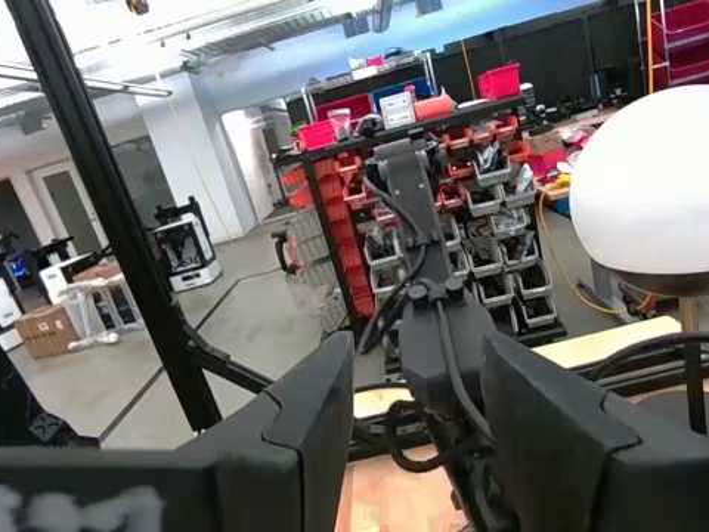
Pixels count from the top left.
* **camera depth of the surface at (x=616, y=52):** 423.3 centimeters
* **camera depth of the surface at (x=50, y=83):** 56.9 centimeters
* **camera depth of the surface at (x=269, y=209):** 584.0 centimeters
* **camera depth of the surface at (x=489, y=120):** 208.8 centimeters
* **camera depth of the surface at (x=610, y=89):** 426.9 centimeters
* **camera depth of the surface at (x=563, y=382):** 7.6 centimeters
